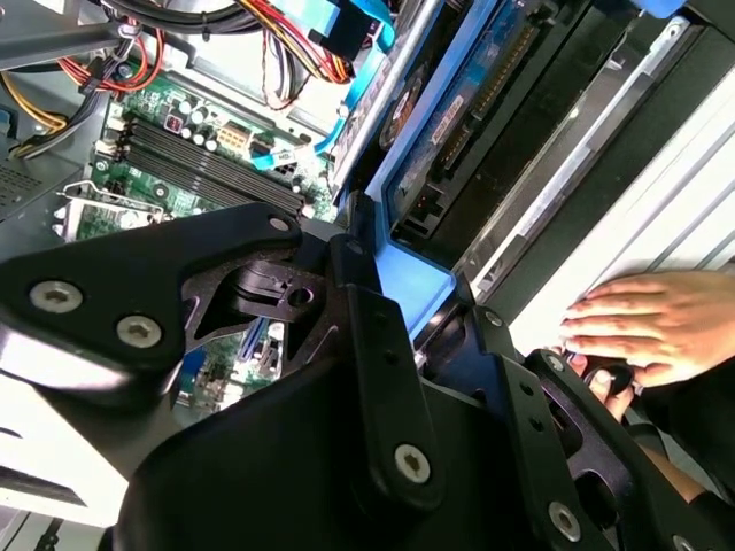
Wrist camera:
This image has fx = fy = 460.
### Depth reading at the spot at (635, 497)? I need it in inches.
3.4 in.

### The spot at (501, 43) is less than 2 in from camera, true? Return a boolean.
False

### Let me know the depth of the spot at (613, 216). I need it in inches.
15.2 in.

### In terms of distance from the camera, does the spot at (64, 501) exceed the spot at (101, 456)? Return a boolean.
True

### Measure the straight-line distance from the spot at (414, 504) to the spot at (454, 475). I need it in inches.
0.7 in.

### Please report the distance between the lens and the spot at (454, 475). I need it in inches.
2.9 in.

### Camera-to-spot at (414, 504) range? I need it in inches.
2.3 in.

### Report the point-to-point distance between the spot at (501, 43) and the spot at (64, 501). I need it in inches.
13.9 in.

